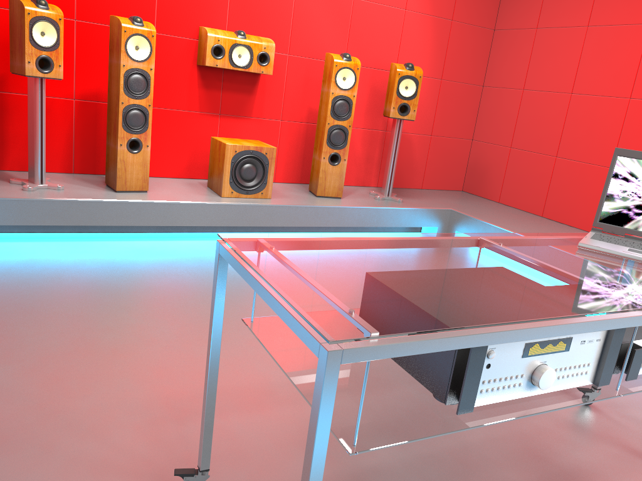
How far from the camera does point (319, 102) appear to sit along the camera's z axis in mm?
4500

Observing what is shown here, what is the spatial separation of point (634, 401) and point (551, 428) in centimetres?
53

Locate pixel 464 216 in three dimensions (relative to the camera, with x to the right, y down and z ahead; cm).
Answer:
(111, -19, 428)

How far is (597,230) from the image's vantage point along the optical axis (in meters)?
1.78

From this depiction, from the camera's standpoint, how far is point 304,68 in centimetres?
436

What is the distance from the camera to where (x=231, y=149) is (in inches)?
144

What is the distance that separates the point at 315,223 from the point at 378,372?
277 centimetres

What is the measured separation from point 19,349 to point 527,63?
4385 mm

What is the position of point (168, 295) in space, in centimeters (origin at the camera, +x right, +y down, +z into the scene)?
(-72, 26, 263)

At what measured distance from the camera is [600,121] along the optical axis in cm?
414

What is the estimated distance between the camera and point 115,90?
11.0 ft

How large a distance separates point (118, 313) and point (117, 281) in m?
0.38

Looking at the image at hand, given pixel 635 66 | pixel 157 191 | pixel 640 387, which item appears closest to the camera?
pixel 640 387

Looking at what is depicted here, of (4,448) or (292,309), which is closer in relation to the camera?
(292,309)

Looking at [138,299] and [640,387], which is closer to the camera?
[640,387]

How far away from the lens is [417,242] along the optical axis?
142cm

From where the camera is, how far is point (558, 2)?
175 inches

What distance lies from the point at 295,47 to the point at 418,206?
1555 millimetres

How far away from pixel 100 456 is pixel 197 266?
1640 mm

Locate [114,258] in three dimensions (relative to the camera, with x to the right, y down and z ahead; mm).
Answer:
(-1127, 98, 3034)

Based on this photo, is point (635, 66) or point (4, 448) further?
point (635, 66)

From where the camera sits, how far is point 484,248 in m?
1.44

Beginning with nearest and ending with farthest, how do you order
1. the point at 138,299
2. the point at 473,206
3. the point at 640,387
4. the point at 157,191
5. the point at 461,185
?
the point at 640,387
the point at 138,299
the point at 157,191
the point at 473,206
the point at 461,185
